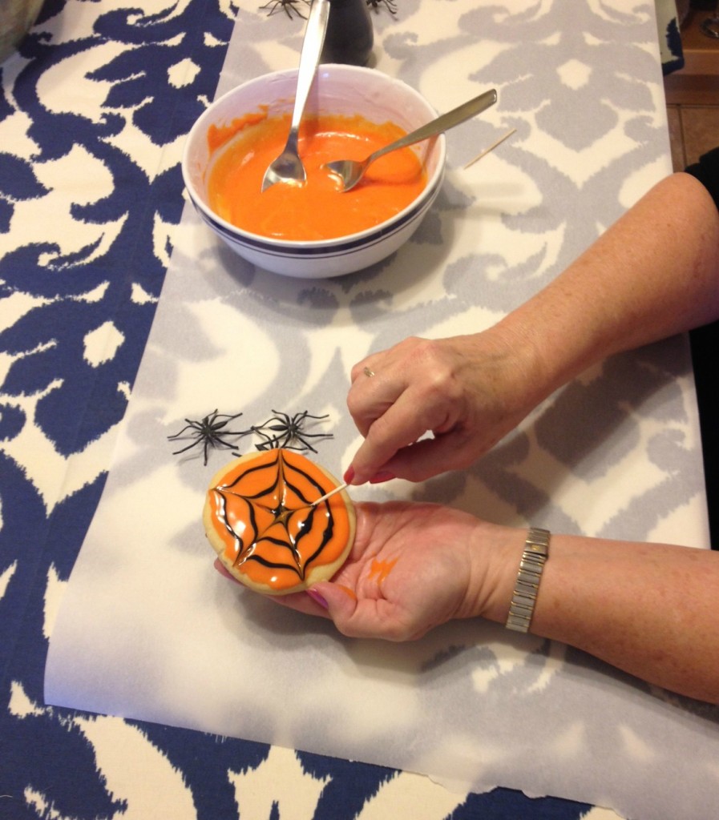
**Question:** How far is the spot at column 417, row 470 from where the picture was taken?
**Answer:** Roughly 46.7 cm

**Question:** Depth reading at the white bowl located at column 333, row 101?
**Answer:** Roughly 57.0 cm

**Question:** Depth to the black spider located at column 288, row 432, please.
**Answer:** Roughly 50.4 cm

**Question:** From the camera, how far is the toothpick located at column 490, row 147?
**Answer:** Roughly 59.0 cm

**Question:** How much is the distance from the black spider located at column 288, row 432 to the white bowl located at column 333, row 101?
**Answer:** Roughly 22.8 cm

